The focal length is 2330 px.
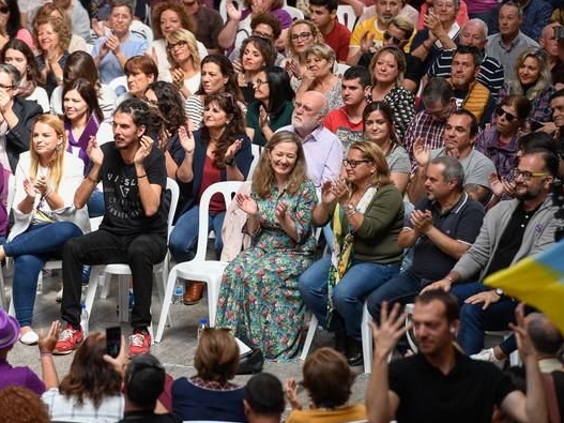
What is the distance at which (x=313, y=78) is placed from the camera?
678 inches

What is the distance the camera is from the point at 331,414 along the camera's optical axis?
9.57 meters

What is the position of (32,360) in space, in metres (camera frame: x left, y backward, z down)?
(1.50, -13.97, 0.89)

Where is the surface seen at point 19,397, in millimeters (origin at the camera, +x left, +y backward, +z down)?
(1007, -8935, 715)

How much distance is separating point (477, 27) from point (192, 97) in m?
2.38

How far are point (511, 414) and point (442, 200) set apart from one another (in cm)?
498

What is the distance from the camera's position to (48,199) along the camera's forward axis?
14828 mm

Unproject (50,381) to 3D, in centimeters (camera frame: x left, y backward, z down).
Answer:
(104, -1051, 77)

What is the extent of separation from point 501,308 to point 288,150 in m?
2.06

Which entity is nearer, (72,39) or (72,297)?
(72,297)

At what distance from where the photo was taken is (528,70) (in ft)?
55.1

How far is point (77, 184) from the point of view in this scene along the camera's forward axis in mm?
15081

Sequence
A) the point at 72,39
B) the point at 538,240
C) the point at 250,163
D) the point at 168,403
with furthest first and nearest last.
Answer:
the point at 72,39 → the point at 250,163 → the point at 538,240 → the point at 168,403

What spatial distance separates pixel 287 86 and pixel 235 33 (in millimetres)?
2879

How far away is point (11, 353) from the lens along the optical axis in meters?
14.2

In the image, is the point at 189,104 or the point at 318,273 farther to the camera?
the point at 189,104

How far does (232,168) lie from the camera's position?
51.5ft

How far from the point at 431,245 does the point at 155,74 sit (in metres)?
4.75

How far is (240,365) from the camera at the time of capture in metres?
13.4

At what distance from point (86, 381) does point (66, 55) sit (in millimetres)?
9067

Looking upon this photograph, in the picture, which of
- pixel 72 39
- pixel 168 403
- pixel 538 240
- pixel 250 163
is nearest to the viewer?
pixel 168 403

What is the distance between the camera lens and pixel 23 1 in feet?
70.3

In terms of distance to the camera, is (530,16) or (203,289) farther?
(530,16)
